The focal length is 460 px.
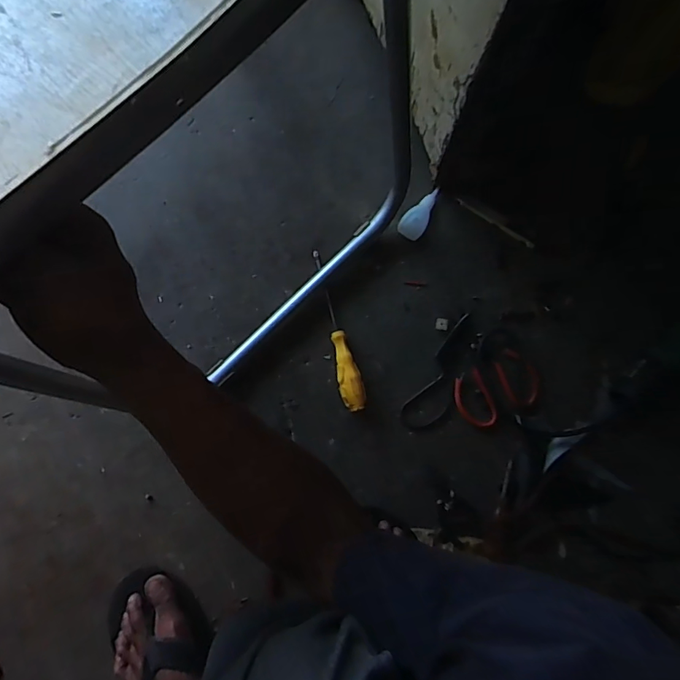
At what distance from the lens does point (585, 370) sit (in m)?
0.67

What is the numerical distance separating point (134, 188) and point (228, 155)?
0.14 m

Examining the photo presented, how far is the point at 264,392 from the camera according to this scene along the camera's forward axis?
2.032 feet

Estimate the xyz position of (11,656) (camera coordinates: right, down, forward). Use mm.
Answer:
(-409, 395, 580)

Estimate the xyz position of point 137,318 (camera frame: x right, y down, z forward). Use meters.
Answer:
(-0.126, -0.014, 0.289)

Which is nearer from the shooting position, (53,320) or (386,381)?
(53,320)

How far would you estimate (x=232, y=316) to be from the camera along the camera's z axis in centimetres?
62.7

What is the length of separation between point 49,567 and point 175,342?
0.32 m

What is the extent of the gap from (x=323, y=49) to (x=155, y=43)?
1.709ft

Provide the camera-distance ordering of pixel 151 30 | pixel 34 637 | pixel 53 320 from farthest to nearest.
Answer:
pixel 34 637 → pixel 53 320 → pixel 151 30

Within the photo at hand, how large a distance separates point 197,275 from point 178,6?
17.11 inches

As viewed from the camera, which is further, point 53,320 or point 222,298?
point 222,298

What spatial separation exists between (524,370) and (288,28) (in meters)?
0.58

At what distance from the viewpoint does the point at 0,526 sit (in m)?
0.59

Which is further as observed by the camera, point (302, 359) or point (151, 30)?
point (302, 359)

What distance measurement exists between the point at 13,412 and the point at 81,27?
55.1 centimetres

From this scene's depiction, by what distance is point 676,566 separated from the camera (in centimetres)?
64.5

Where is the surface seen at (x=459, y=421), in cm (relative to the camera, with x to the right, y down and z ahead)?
(16.3, 11.1, 63.3)

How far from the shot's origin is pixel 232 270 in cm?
63.3

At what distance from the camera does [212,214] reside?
64.0 cm

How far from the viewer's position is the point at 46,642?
580 mm

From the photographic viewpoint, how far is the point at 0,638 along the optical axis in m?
0.58

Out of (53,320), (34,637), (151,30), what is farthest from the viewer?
(34,637)
